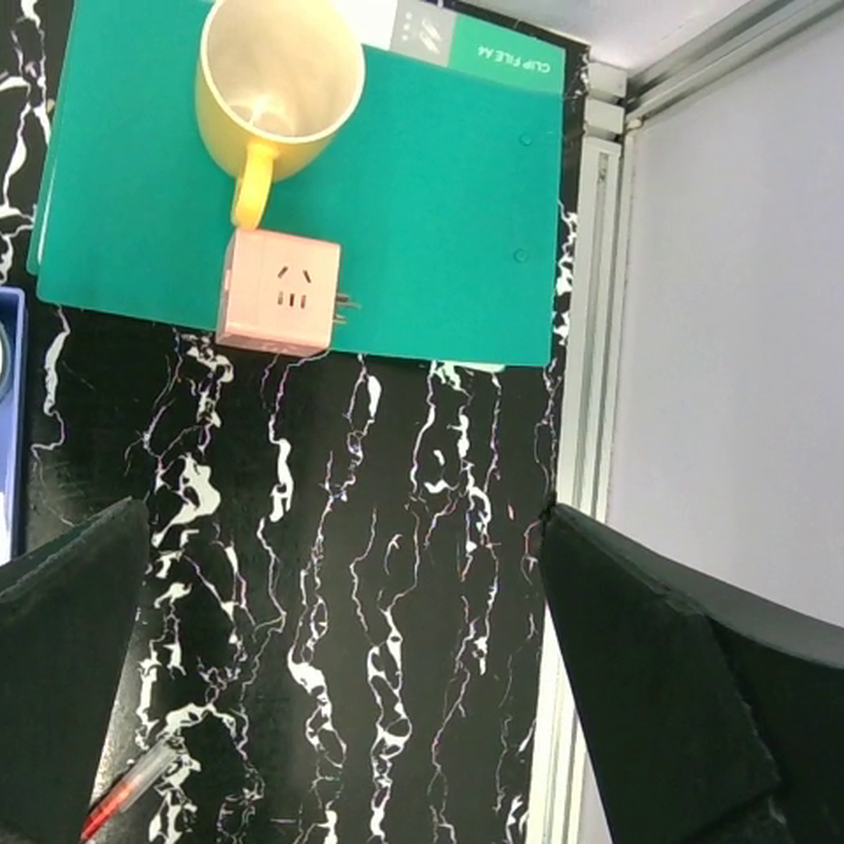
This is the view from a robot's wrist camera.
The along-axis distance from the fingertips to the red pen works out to three centimetres.
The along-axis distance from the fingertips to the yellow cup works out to thirty-three centimetres.
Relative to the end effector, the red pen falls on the left.
